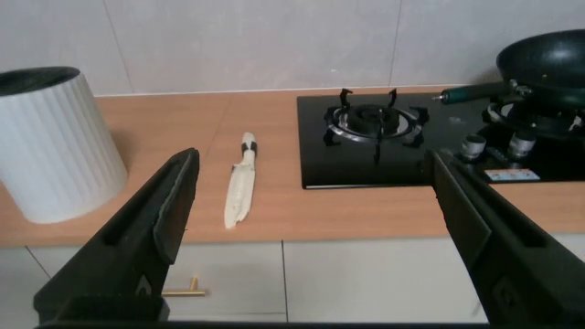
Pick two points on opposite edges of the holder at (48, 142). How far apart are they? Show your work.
Real span ≈ 23.4 cm
Opposite edges: (17, 71), (81, 215)
Span in the image = sqrt((81 - 17)^2 + (215 - 71)^2) = 158 px
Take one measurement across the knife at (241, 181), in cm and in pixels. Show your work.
Real span ≈ 4.0 cm
Opposite edges: (230, 179), (253, 183)
Span in the image = sqrt((253 - 230)^2 + (183 - 179)^2) = 23 px
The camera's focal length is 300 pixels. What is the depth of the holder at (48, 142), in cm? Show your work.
Depth = focal length * real span / span in the image = 300 * 23.4 / 158 = 44.4 cm
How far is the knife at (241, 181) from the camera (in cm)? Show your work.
Depth = focal length * real span / span in the image = 300 * 4.0 / 23 = 52.2 cm
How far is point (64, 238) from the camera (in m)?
0.42
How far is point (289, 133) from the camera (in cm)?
65.9
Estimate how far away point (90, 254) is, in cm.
7.8
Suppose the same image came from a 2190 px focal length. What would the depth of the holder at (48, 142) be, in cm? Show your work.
Depth = focal length * real span / span in the image = 2190 * 23.4 / 158 = 324.3 cm
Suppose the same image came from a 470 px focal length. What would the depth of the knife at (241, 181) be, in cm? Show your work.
Depth = focal length * real span / span in the image = 470 * 4.0 / 23 = 81.7 cm
